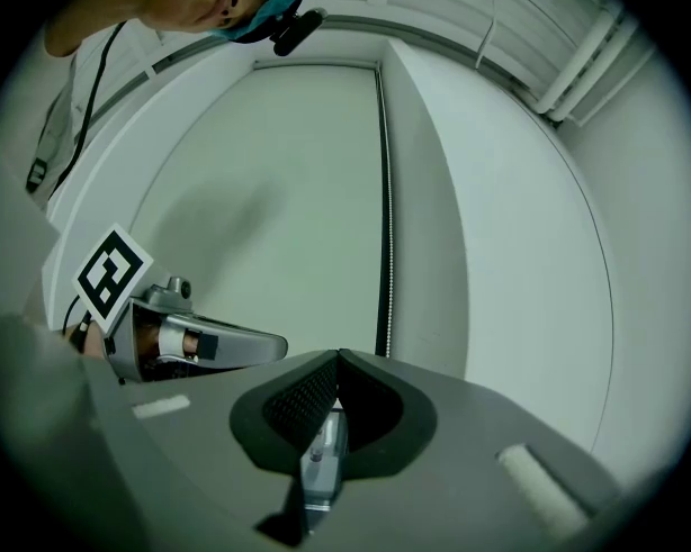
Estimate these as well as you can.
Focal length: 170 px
> Tell me the distance from the camera to pixel (207, 155).
About 35.4 cm.
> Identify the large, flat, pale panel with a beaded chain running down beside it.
It looks like a roller blind pulled down.
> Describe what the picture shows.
A fisheye view shows a gripper with dark textured fingers in the foreground, another grey hand-held device at the left, part of a person at the top, and a pale blind between white walls.
> which is nearer, pixel (423, 300) or the blind at pixel (275, 210)
Pixel (423, 300).
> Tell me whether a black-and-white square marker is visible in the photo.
Yes, a black-and-white square marker is visible on the left side.
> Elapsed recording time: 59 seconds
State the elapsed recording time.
59 seconds
> i need the depth for pixel (320, 263)
About 31.0 cm.
